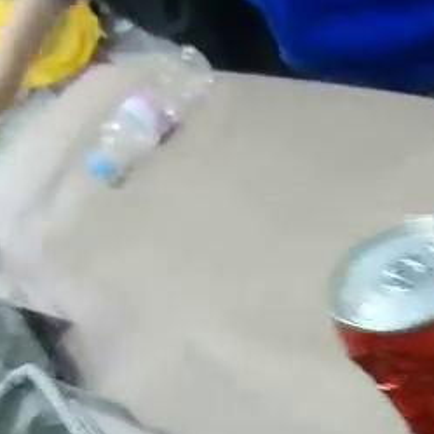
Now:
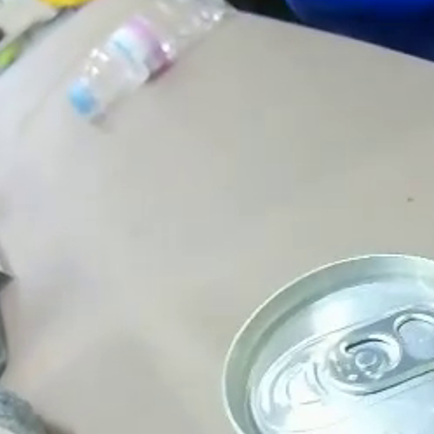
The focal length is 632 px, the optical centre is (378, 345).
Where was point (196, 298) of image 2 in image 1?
[247, 309]
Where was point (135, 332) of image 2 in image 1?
[199, 343]
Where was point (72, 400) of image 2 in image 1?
[153, 406]
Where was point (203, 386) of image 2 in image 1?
[266, 371]
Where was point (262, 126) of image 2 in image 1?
[273, 167]
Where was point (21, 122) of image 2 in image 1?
[42, 195]
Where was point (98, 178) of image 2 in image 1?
[134, 231]
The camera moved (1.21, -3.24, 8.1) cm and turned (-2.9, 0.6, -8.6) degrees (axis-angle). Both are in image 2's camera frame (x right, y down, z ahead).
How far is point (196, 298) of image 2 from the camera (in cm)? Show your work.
Match in image 1: (247, 309)
Lens distortion: too large to triangulate
Depth by eye ~ 32.3 cm
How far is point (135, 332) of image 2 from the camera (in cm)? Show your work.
Match in image 1: (199, 343)
Lens distortion: too large to triangulate
Depth by eye ~ 32.8 cm
